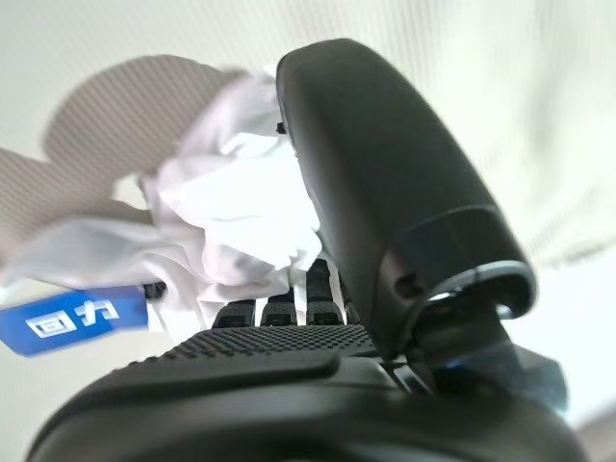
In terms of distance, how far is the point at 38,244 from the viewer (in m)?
0.164

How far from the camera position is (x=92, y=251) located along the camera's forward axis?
0.171 m

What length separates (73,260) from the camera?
168 mm

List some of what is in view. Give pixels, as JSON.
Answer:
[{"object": "white cloth", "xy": [240, 211]}]

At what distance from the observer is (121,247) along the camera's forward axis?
6.84 inches

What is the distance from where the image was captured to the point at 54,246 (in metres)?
0.166

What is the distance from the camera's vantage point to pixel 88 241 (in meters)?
0.171
